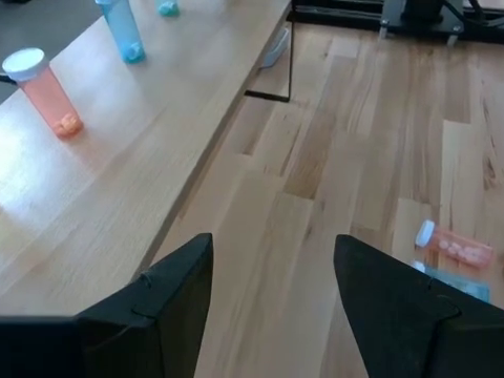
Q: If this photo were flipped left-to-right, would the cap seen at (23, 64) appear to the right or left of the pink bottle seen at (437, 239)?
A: Right.
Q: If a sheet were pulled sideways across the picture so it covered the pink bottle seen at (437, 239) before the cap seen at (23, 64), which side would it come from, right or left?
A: Right.
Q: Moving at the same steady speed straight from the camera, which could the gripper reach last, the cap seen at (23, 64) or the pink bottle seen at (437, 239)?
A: The pink bottle.
